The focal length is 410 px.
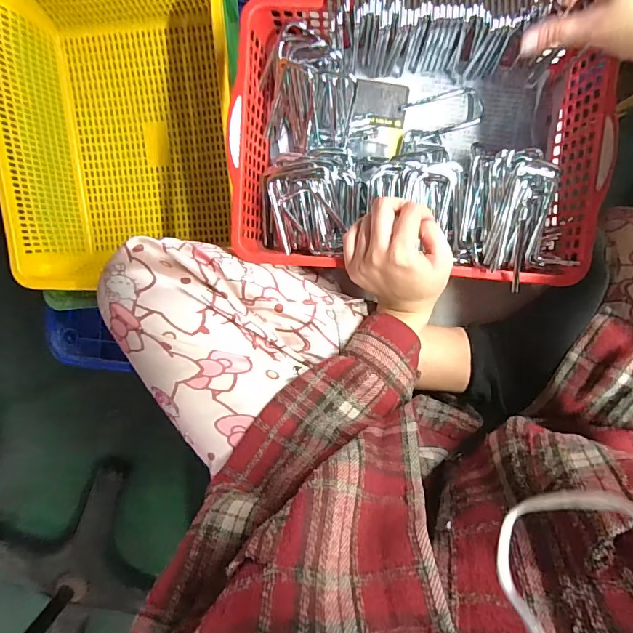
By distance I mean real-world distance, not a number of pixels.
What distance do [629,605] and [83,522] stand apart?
4.177 ft

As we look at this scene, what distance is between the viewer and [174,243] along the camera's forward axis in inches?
17.17

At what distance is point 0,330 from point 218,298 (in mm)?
996

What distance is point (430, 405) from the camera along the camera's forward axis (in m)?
0.42

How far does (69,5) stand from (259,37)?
317 mm

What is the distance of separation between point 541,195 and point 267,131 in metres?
0.30

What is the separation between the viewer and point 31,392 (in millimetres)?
1135

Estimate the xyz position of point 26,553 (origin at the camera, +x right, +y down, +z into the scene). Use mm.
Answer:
(-876, 714, 1273)

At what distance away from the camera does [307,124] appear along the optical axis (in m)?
0.46

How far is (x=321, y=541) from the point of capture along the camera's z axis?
24.7cm

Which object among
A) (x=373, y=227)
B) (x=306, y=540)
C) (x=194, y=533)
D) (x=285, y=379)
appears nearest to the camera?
(x=306, y=540)

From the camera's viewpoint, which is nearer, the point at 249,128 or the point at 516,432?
the point at 516,432

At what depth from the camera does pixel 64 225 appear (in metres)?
0.58

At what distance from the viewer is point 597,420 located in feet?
1.38

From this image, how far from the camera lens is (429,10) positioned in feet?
1.25

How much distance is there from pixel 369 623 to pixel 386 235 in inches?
11.13

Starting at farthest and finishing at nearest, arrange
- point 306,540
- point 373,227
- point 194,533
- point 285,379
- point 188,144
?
point 188,144 > point 285,379 > point 373,227 > point 194,533 > point 306,540

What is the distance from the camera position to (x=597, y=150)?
39.5cm

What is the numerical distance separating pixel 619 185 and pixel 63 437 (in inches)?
61.49

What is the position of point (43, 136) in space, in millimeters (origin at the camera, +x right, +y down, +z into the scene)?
(-365, -241, 554)

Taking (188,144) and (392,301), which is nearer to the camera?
(392,301)

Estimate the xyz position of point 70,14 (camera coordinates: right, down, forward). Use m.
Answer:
(-0.333, -0.410, 0.558)

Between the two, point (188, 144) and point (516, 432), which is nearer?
point (516, 432)
